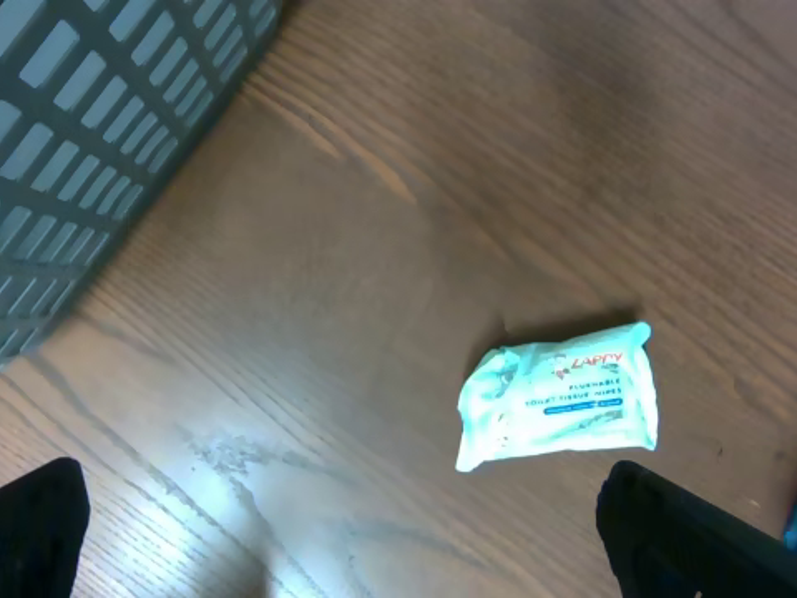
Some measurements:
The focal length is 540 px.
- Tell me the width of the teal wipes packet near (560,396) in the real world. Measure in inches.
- 2.7 inches.
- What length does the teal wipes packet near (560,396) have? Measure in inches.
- 4.8 inches.
